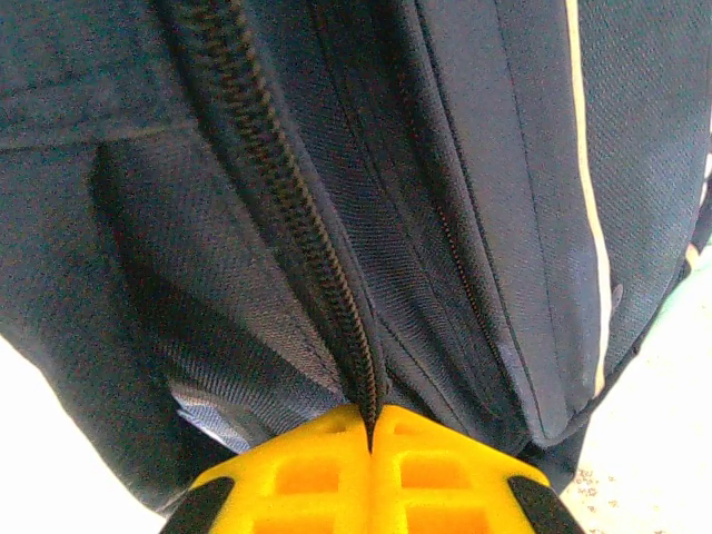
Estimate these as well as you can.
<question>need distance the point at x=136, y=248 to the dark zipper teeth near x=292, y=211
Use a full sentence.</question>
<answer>Measured point to point, the point at x=136, y=248 and the dark zipper teeth near x=292, y=211 are 1.2 in apart.</answer>
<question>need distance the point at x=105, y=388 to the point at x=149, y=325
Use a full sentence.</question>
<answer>Measured point to point, the point at x=105, y=388 and the point at x=149, y=325 are 0.5 in apart.</answer>
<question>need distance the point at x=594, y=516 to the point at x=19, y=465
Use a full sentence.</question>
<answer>Measured point to point, the point at x=594, y=516 and the point at x=19, y=465 are 30.0 in apart.</answer>
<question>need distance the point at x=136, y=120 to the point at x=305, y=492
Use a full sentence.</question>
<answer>Measured point to point, the point at x=136, y=120 and the point at x=305, y=492 are 2.5 in apart.</answer>
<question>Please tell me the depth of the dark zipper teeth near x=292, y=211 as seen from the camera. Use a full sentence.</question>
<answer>The estimated depth of the dark zipper teeth near x=292, y=211 from the camera is 2.6 in.</answer>
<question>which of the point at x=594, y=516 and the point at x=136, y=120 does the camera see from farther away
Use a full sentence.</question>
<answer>Of the two, the point at x=594, y=516 and the point at x=136, y=120, the farther is the point at x=594, y=516.</answer>
